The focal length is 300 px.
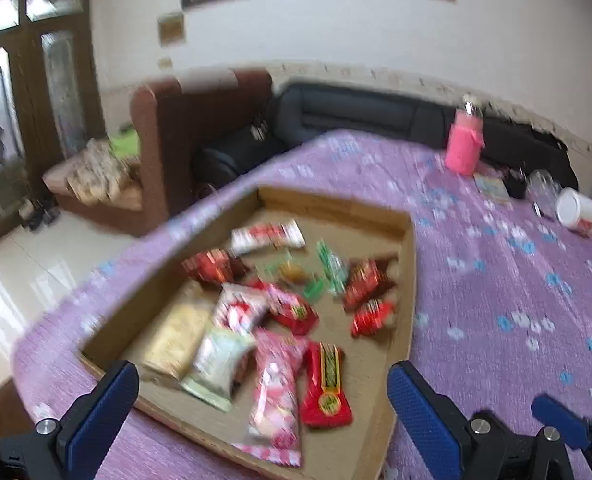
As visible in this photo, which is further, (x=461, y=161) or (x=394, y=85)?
(x=394, y=85)

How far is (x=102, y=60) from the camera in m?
2.212

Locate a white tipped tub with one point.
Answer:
(577, 212)

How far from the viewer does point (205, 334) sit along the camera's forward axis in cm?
21.1

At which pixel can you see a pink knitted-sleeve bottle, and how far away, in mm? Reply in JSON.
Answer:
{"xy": [465, 145], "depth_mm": 571}

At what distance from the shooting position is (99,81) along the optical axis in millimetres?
2344

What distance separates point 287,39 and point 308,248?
6.180ft

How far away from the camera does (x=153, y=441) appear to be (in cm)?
13.5

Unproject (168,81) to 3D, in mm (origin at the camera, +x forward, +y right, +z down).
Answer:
(1128, -554, -752)

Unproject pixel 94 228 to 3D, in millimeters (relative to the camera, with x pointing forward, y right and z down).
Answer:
(1832, -1478, -129)

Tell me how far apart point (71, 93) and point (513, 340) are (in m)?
3.498

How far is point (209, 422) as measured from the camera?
0.524 feet

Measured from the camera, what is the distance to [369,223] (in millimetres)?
359

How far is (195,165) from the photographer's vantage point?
139.7cm

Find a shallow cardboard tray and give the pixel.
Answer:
(404, 260)

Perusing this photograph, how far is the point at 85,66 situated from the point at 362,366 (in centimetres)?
351.3

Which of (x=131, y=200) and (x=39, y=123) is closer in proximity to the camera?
(x=131, y=200)

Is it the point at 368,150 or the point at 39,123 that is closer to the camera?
the point at 368,150

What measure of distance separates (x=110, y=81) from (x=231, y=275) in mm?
3292

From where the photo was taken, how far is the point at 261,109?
1719 millimetres
